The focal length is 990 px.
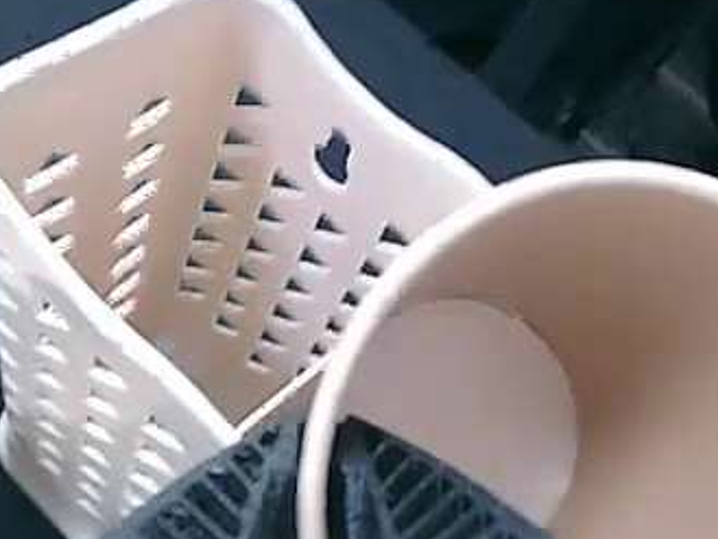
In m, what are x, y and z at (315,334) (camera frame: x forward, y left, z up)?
(0.269, 0.012, -0.018)

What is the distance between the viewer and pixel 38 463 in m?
0.263

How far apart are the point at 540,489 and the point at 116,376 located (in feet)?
0.269

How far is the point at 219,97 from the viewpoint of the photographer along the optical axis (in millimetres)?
224

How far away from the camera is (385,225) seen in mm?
221

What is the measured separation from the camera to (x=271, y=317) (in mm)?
277

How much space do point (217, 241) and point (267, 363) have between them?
45 millimetres

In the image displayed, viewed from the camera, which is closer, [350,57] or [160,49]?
[160,49]

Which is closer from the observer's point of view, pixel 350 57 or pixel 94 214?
pixel 94 214

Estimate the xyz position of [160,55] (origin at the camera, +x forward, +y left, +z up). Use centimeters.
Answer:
(20.0, 4.0, 4.3)

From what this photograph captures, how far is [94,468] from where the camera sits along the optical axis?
0.232m

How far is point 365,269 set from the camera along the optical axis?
0.784 feet

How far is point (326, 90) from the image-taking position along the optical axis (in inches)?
8.00

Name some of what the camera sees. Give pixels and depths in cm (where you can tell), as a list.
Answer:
- pale tan paper cup [644,393]
- cream perforated plastic basket [121,219]: 23.7 cm

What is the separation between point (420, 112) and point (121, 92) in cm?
20.5

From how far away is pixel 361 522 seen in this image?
115 millimetres

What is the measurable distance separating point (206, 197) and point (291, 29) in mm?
70
